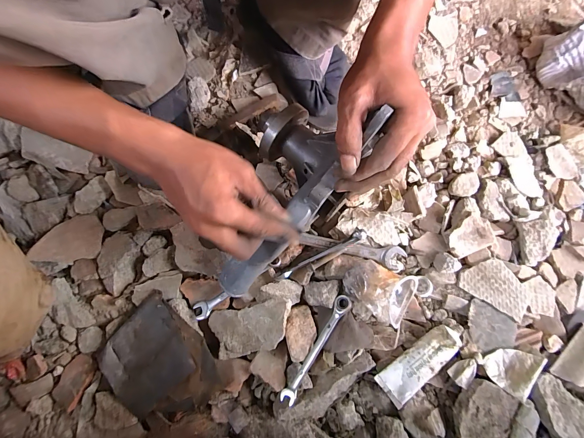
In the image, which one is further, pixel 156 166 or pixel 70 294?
pixel 70 294

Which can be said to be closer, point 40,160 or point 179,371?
point 179,371

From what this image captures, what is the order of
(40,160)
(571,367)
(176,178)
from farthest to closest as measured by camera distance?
(40,160), (571,367), (176,178)

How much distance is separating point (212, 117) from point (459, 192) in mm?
398

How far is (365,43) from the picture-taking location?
258 millimetres

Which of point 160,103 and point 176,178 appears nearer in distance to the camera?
point 176,178

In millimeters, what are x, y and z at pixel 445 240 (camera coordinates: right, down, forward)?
(215, 30, 414)

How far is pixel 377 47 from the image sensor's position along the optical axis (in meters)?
0.242

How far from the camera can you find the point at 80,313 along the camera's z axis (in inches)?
16.32

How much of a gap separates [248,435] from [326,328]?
162 millimetres

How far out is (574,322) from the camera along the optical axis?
0.387m

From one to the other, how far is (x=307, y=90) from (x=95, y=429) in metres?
0.534

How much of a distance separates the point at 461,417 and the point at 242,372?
0.275 m

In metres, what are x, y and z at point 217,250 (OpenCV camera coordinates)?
(-0.107, 0.045, 0.421)

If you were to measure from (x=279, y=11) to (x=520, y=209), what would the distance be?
0.419 metres

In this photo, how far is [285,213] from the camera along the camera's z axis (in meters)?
0.291

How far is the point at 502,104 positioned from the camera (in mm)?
458

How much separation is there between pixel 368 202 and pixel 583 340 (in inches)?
12.56

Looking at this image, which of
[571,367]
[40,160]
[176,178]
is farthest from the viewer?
[40,160]

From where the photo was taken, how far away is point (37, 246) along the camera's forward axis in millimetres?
398

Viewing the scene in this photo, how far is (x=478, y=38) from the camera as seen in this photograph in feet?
1.547

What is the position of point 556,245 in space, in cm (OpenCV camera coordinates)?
(37.4, 3.7, 41.6)

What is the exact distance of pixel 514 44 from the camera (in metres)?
0.466
